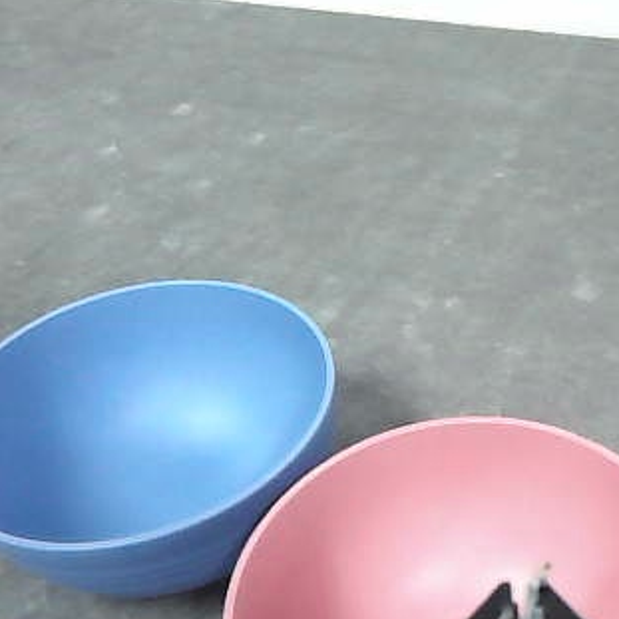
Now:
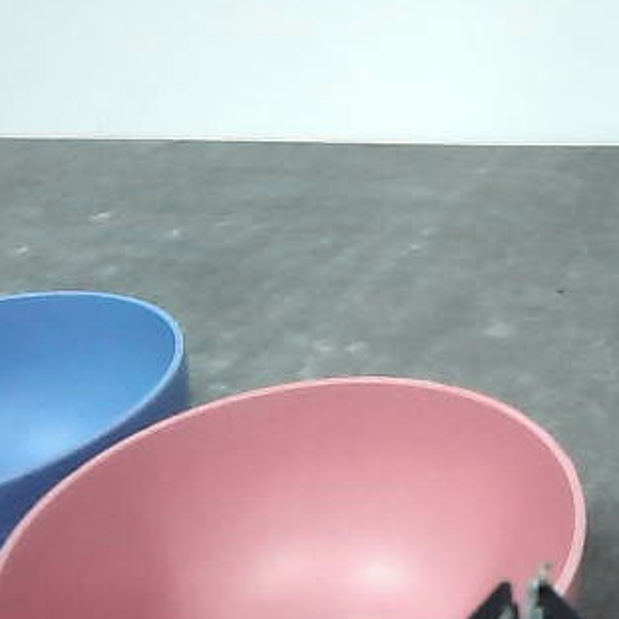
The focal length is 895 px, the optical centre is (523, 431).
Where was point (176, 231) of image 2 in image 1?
[259, 136]
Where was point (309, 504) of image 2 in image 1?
[446, 515]
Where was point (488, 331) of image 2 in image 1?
[576, 292]
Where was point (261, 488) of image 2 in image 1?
[408, 503]
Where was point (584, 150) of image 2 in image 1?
out of view
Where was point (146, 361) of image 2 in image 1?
[289, 356]
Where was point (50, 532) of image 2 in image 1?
[258, 566]
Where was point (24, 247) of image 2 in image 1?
[113, 147]
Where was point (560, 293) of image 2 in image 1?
out of view
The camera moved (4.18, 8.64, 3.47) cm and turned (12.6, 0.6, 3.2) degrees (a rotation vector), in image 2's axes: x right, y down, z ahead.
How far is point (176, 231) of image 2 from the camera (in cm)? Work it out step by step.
Match in image 1: (259, 136)
Lens distortion: small
Without the rotation = (259, 136) rotated by (-12.6, -0.6, -3.2) degrees = (251, 356)
Shift in y = 356 - 231 = 125 px
Pixels from centre = 356 - 431 = -75 px
Depth = (focal length · move down - pixels from centre · move ahead) / shift = (895 · 8.64 - (-75) · 3.47) / 125 = (7732.8 - (-260.25)) / 125 = 7993.05 / 125 = 63.9 cm
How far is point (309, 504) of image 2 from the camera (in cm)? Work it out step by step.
Match in image 1: (446, 515)
Lens distortion: small
Without the rotation = (446, 515) rotated by (-12.6, -0.6, -3.2) degrees = (443, 726)
Shift in y = 726 - 504 = 222 px
Pixels from centre = 726 - 431 = 295 px
Depth = (focal length · move down - pixels from centre · move ahead) / shift = (895 · 8.64 - 295 · 3.47) / 222 = (7732.8 - 1023.65) / 222 = 6709.15 / 222 = 30.2 cm
